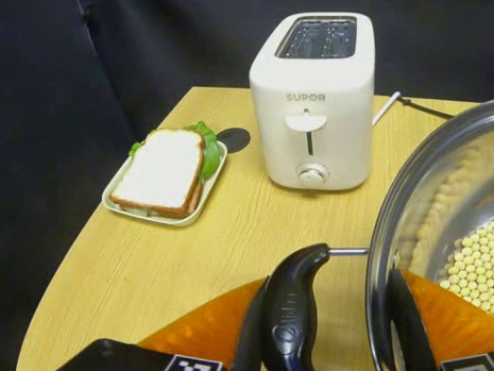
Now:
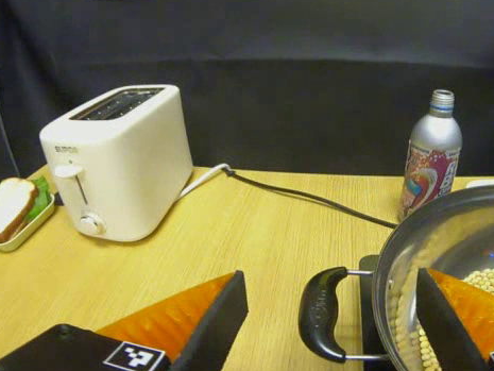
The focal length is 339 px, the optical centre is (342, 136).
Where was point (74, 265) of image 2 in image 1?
[283, 227]
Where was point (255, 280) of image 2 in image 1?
hidden
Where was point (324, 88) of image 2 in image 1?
[484, 24]
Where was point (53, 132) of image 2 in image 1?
[269, 76]
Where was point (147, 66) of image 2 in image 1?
out of view
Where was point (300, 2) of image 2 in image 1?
out of view
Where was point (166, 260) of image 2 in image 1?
hidden
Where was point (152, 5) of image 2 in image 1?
out of view
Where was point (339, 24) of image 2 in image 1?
out of view
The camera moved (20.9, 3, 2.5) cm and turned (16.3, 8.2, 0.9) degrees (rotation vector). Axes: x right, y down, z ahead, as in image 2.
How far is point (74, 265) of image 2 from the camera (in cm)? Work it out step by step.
Match in image 1: (283, 227)
Lens distortion: too large to triangulate
Depth ≈ 27.4 cm
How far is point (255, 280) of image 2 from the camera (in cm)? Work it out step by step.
Match in image 1: hidden, so can't triangulate
Depth ≈ 31.2 cm
